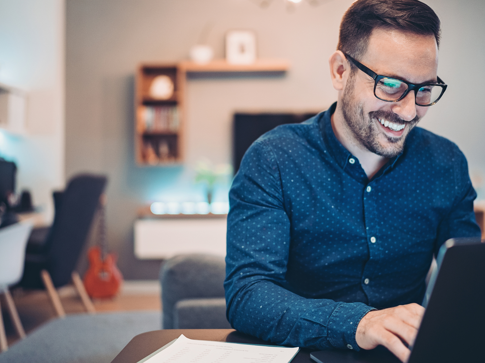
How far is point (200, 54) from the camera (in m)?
3.744
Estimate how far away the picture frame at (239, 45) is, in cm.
386.1
